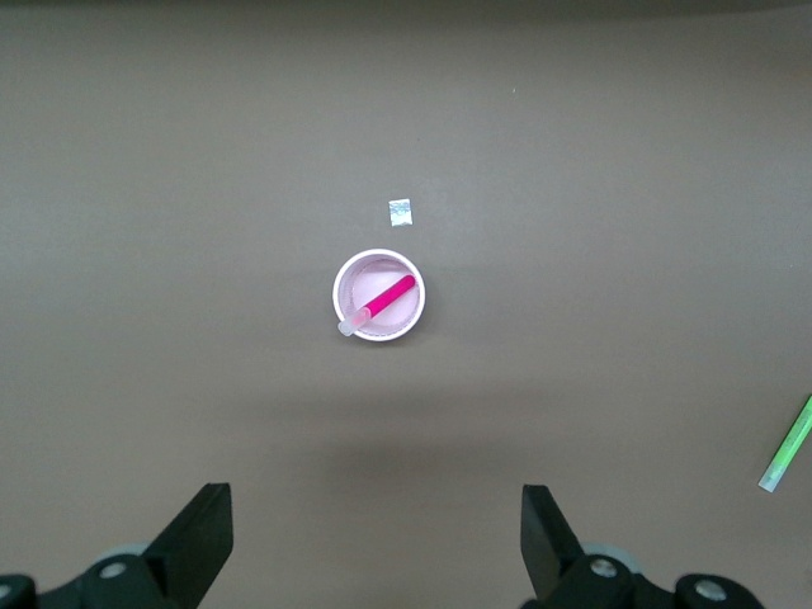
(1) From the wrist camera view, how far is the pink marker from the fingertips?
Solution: Roughly 36.3 centimetres
